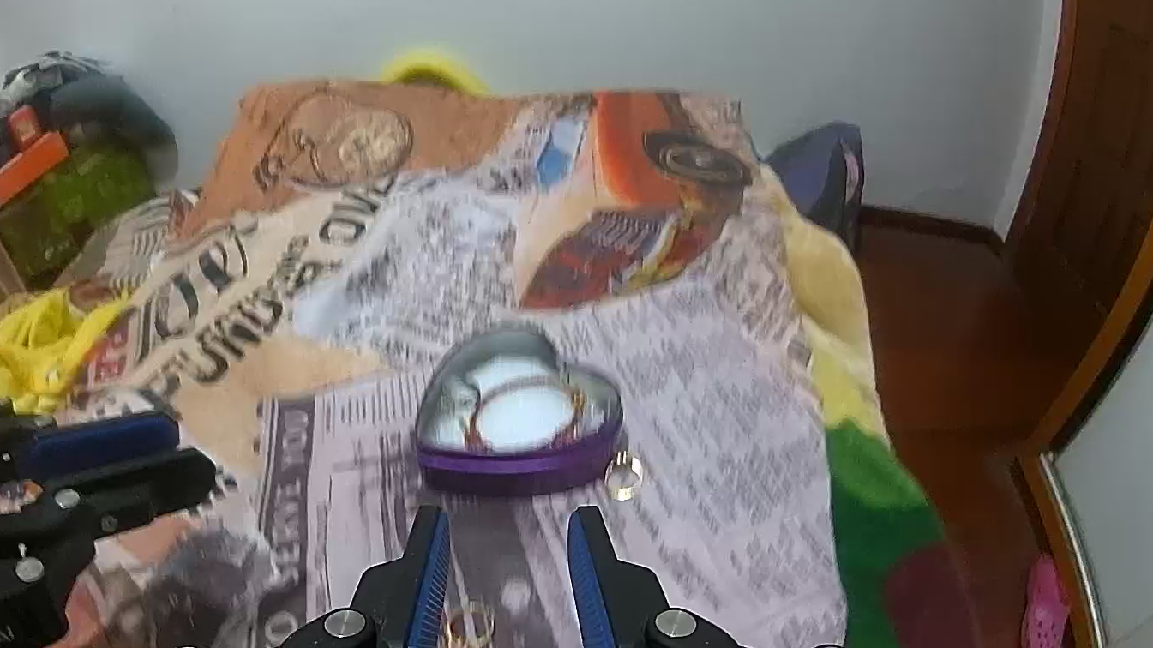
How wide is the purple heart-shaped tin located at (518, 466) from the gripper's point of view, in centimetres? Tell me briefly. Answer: Edge to edge, the purple heart-shaped tin located at (518, 466) spans 9.8 centimetres.
